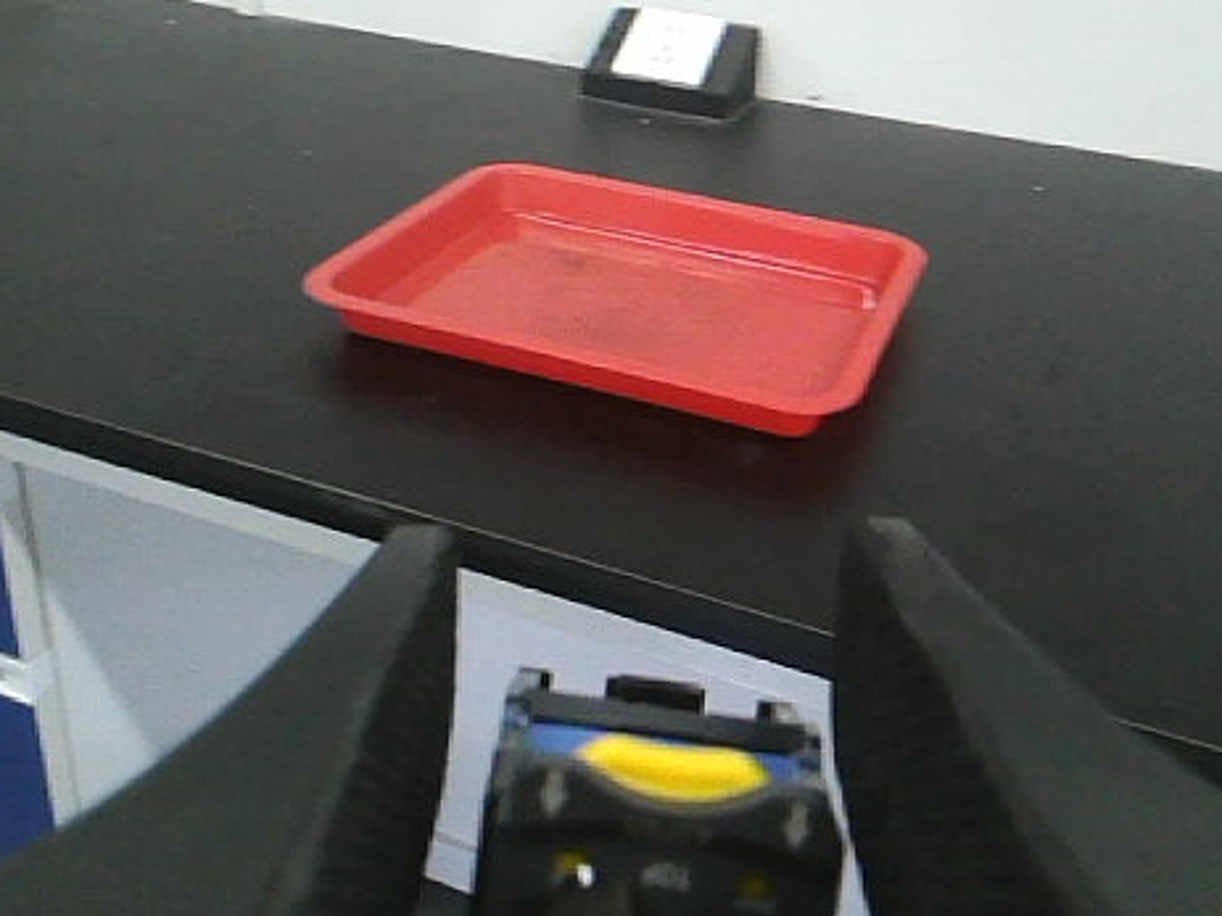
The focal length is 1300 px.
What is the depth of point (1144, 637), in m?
0.56
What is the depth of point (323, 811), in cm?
7.3
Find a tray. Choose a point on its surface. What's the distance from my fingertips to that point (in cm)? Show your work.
Where the fingertips would meet: at (643, 620), depth ≈ 12.0 cm
Tray: at (626, 291), depth ≈ 84.6 cm
Forward = object depth - fingertip depth = 84.6 - 12.0 = 72.6 cm
Right of the fingertips ≈ -1.1 cm
Down from the fingertips ≈ -3.3 cm
Straight-line distance = √(forward² + right² + down²) = √(72.6² + (-1.1)² + (-3.3)²) = 72.7 cm
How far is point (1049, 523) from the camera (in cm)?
63.9
